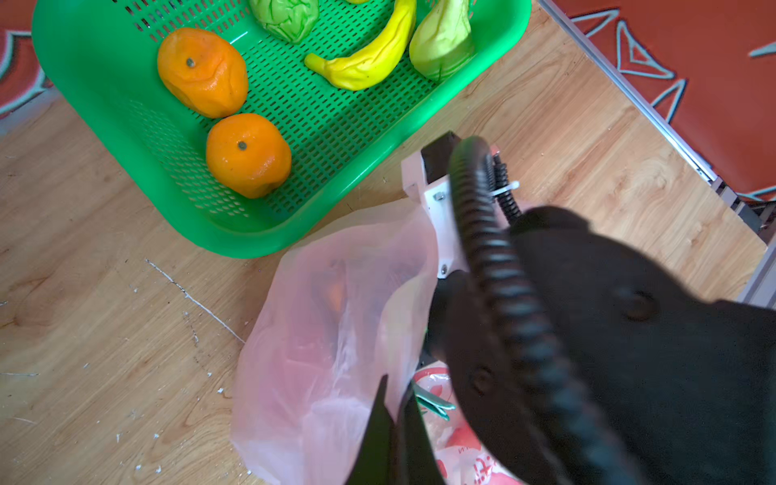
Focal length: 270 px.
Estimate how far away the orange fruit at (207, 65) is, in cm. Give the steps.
Actual size ≈ 7.0 cm
Endpoints: (182, 103), (224, 40)
Size in pixels = √((224 - 182)² + (103 - 40)²) = 76 px
Depth = focal length × actual size / size in pixels = 270 × 7.0 / 76 = 24.9 cm
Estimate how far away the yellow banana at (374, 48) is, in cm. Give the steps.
Actual size ≈ 11.9 cm
Endpoints: (326, 79), (414, 24)
Size in pixels = √((414 - 326)² + (79 - 24)²) = 104 px
Depth = focal length × actual size / size in pixels = 270 × 11.9 / 104 = 30.9 cm
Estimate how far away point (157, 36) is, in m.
0.262
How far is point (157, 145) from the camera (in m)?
0.224
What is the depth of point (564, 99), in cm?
36.4
